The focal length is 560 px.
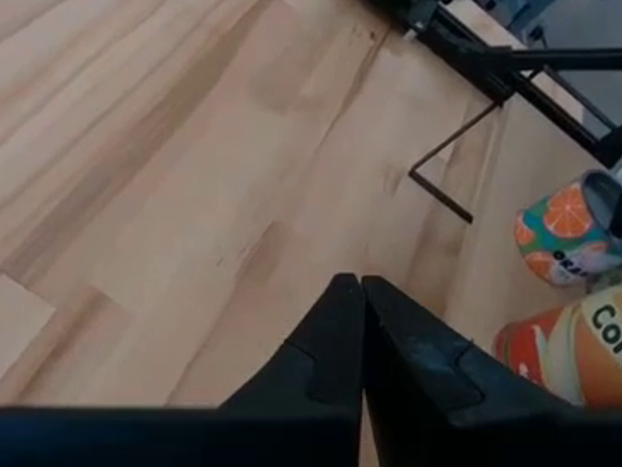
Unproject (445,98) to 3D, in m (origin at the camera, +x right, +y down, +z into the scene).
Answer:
(0.170, -0.171, 0.692)

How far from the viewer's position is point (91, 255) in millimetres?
395

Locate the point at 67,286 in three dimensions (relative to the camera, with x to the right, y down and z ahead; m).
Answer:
(-0.166, 0.036, 0.379)

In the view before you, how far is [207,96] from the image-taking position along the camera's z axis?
507 mm

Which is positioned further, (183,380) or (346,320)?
(183,380)

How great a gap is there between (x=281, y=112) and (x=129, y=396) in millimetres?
300

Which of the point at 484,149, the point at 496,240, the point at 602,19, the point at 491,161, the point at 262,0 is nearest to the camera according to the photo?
the point at 496,240

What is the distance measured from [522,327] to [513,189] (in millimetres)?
130

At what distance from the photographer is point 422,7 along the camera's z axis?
2.257ft

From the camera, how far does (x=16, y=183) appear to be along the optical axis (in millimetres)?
389

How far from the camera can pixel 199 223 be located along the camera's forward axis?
447mm

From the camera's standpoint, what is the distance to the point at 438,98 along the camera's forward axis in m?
0.685

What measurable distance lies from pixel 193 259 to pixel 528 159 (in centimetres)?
28.0

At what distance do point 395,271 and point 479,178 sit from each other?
0.201 meters

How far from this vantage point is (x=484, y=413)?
5.8cm

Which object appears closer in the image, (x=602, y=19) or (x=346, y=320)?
(x=346, y=320)

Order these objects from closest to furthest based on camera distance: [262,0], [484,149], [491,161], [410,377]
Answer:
[410,377], [491,161], [262,0], [484,149]

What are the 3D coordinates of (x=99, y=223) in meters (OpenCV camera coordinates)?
(-0.155, -0.008, 0.407)

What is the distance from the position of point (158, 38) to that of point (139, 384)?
0.312m

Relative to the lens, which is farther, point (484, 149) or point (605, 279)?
point (484, 149)

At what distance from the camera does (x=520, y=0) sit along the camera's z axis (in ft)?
7.643

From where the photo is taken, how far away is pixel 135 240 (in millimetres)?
416

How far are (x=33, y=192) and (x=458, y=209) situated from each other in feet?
1.390
